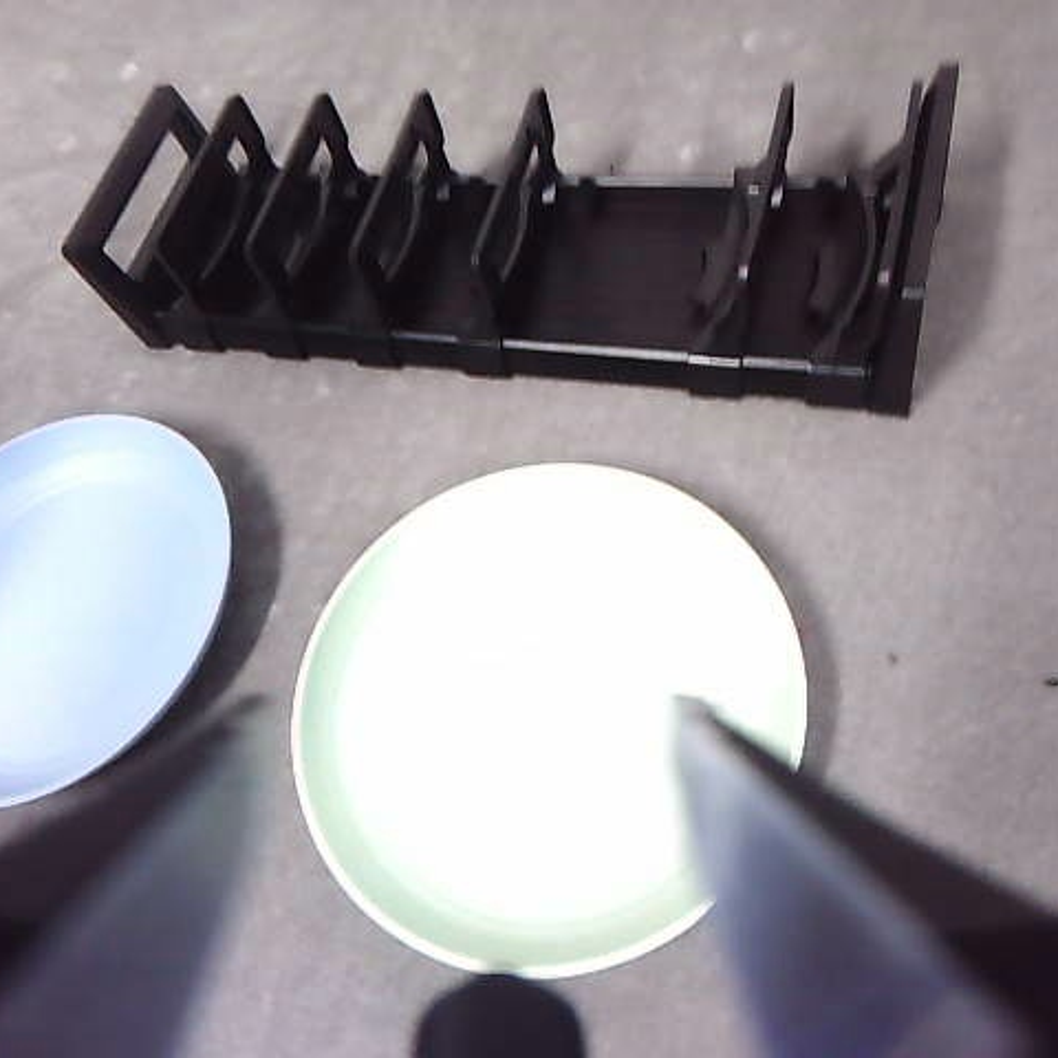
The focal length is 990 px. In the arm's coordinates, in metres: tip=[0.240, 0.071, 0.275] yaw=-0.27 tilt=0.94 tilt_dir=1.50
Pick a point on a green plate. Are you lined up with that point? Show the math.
Green plate: pixel (552, 710)
Going straight down, the gripper lands at: (682, 1000)
Gap right in the image ≈ -0.040 m
Gap up in the image ≈ 0.105 m
Image right, in the arm's axes = (cos(yaw), sin(yaw)) = (cos(-0.27), sin(-0.27)) = (0.964, -0.267)
Image up, in the arm's axes = (-sin(yaw), cos(yaw)) = (0.267, 0.964)
Move = gap right * image right + gap up * image up = -0.040 * (0.964, -0.267) + 0.105 * (0.267, 0.964) = (-0.011, 0.112) m
Goal = tip + move = (0.240, 0.071) + (-0.011, 0.112) = (0.229, 0.183) m
Distance to move = sqrt((-0.011)^2 + 0.112^2) = 0.113 m
Lined up (within 0.02 m)? 0.113 >= 0.02, so no
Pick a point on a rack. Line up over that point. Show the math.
Rack: pixel (525, 252)
Going straight down, the gripper lands at: (682, 1000)
Gap right in the image ≈ -0.041 m
Gap up in the image ≈ 0.333 m
Image right, in the arm's axes = (cos(yaw), sin(yaw)) = (cos(-0.27), sin(-0.27)) = (0.964, -0.267)
Image up, in the arm's axes = (-sin(yaw), cos(yaw)) = (0.267, 0.964)
Move = gap right * image right + gap up * image up = -0.041 * (0.964, -0.267) + 0.333 * (0.267, 0.964) = (0.049, 0.332) m
Goal = tip + move = (0.240, 0.071) + (0.049, 0.332) = (0.289, 0.403) m
Distance to move = sqrt(0.049^2 + 0.332^2) = 0.336 m
Already lined up (within 0.02 m)? 0.336 >= 0.02, so no
